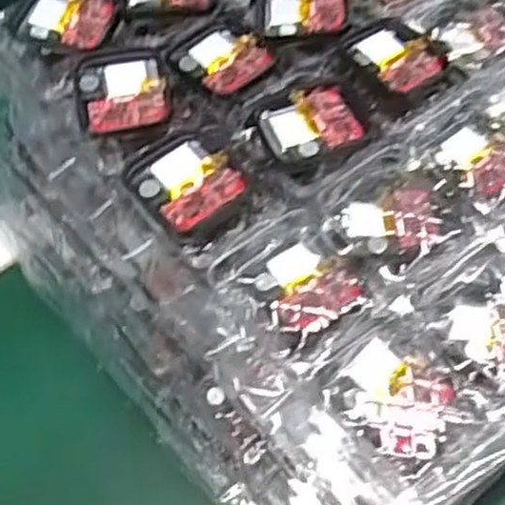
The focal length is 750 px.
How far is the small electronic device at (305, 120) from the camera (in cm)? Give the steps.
Edges: (270, 151), (348, 102)
Physical span ≈ 3.7 cm
Apparent span = √((348 - 270)² + (151 - 102)²) = 92 px
Distance = focal length × physical span / apparent span = 750 × 3.7 / 92 = 30.2 cm
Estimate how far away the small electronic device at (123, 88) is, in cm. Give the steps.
Edges: (78, 104), (168, 84)
Physical span ≈ 3.8 cm
Apparent span = √((168 - 78)² + (104 - 84)²) = 92 px
Distance = focal length × physical span / apparent span = 750 × 3.8 / 92 = 31.0 cm
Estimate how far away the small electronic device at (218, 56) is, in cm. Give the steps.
Edges: (192, 80), (259, 38)
Physical span ≈ 3.4 cm
Apparent span = √((259 - 192)² + (80 - 38)²) = 79 px
Distance = focal length × physical span / apparent span = 750 × 3.4 / 79 = 32.3 cm
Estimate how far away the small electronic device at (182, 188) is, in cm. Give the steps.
Edges: (161, 149), (225, 221)
Physical span ≈ 3.6 cm
Apparent span = √((225 - 161)² + (221 - 149)²) = 96 px
Distance = focal length × physical span / apparent span = 750 × 3.6 / 96 = 28.1 cm
